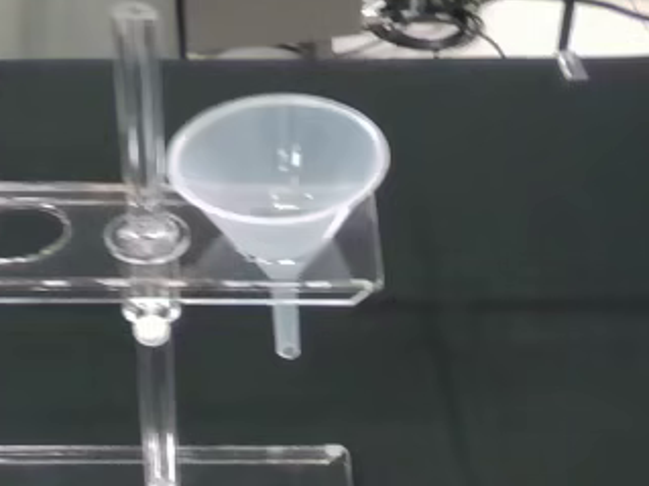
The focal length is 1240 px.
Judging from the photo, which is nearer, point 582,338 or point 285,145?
point 285,145

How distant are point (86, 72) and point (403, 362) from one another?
0.42 m

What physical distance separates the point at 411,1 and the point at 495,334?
5.989 feet

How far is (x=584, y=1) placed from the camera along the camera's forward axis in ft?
8.19

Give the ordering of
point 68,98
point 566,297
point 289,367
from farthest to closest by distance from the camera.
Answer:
point 68,98
point 566,297
point 289,367

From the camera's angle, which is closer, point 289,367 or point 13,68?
point 289,367

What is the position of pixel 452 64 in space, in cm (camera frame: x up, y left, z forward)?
(14.8, -10.6, 105.4)

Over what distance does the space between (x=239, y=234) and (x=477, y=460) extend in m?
0.25

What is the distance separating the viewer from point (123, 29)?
0.47 meters

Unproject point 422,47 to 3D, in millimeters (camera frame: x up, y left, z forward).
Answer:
(362, -180, 2358)

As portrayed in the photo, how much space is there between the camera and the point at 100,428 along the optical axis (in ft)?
2.25

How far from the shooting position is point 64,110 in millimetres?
972

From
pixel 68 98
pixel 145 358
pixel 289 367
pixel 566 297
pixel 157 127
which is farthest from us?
pixel 68 98

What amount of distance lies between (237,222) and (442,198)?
0.42 m

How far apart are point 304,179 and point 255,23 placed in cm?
157.9

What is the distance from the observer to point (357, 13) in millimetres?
2120

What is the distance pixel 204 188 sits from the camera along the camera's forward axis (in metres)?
0.51

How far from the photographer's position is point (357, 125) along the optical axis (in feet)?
1.72

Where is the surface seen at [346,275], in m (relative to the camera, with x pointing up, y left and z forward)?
(-0.013, -0.009, 0.509)

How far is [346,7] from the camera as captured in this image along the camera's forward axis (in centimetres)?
210.8

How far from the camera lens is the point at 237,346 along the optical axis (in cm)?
75.0

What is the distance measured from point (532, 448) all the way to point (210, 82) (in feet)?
1.50

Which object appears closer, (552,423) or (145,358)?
(145,358)
